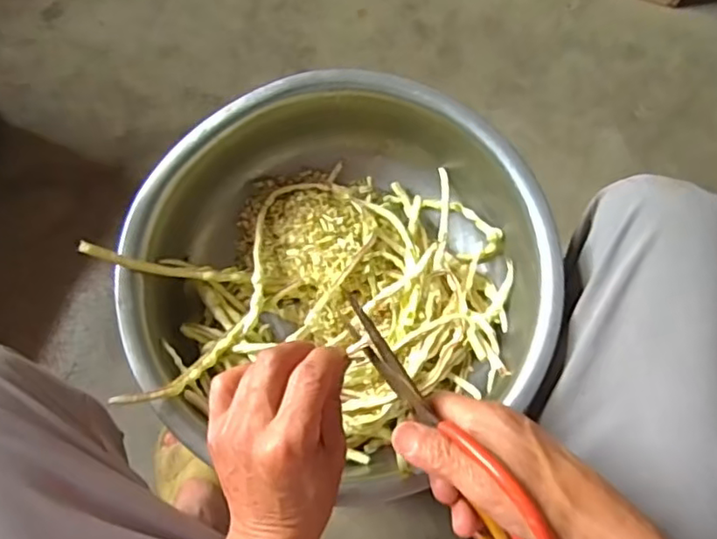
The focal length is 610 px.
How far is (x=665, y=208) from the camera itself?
44.8 centimetres

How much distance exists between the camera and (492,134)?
50.6 centimetres

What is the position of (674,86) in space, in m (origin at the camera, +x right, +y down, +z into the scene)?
(0.549, -0.318, 1.056)

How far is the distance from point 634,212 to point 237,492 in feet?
1.142

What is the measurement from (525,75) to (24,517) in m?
0.977

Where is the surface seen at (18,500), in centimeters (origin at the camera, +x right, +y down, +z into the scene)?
(-18.9, 12.8, 33.9)

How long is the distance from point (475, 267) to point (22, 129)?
2.704 feet

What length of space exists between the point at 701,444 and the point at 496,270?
8.54 inches

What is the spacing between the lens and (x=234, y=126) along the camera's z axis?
1.695ft

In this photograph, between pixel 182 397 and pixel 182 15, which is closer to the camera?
pixel 182 397

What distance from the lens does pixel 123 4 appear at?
107.9 cm

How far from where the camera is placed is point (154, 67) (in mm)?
1034

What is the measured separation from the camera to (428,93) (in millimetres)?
513

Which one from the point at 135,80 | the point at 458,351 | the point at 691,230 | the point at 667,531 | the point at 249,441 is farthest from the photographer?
the point at 135,80

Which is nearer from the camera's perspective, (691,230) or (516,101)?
(691,230)

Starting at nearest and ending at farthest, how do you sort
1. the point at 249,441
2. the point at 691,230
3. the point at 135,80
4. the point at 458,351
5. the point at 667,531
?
the point at 249,441
the point at 667,531
the point at 691,230
the point at 458,351
the point at 135,80

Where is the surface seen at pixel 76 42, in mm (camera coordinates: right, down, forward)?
(-491, -395, 1058)

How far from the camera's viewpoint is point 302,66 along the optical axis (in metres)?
1.049

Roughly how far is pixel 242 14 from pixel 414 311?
2.594 feet

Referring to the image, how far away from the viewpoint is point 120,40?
3.462ft

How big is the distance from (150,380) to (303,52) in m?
0.752

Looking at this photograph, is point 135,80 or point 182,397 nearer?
point 182,397

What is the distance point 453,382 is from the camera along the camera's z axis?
53.7cm
